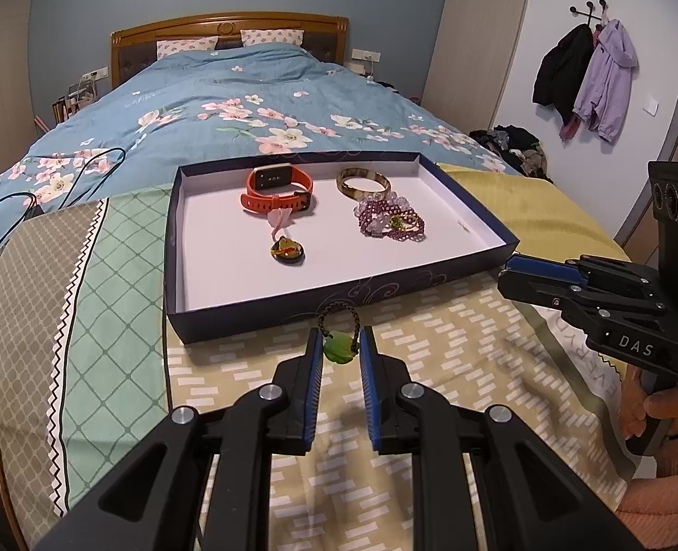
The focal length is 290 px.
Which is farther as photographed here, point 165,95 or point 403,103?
point 403,103

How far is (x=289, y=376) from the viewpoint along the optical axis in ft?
0.300

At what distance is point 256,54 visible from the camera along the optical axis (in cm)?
134.9

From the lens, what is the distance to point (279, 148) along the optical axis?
19.40 inches

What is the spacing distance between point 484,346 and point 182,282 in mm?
226

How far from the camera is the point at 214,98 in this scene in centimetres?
65.8

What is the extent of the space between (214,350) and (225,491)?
5.05 inches

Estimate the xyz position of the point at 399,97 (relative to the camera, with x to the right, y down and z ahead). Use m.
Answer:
(0.280, -0.817, 1.134)

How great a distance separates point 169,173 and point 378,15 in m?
2.345

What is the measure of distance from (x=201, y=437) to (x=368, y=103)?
3.870 feet

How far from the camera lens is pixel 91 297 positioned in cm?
16.1

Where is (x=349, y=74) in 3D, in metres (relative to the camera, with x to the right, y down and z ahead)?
(0.060, -1.188, 1.419)

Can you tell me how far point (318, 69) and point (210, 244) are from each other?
5.634ft

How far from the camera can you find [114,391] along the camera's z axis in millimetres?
124

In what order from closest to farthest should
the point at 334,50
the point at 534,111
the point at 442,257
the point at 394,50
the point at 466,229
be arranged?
1. the point at 442,257
2. the point at 466,229
3. the point at 534,111
4. the point at 334,50
5. the point at 394,50

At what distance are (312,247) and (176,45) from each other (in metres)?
2.060

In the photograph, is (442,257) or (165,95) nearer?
(442,257)

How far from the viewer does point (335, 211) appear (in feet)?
0.902

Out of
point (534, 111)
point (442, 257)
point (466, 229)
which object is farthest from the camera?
point (534, 111)

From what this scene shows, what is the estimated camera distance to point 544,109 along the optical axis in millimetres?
1228

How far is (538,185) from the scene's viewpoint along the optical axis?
0.454 m

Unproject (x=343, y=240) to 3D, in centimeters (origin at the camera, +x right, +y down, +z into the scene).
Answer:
(0.4, -3.0, 24.8)
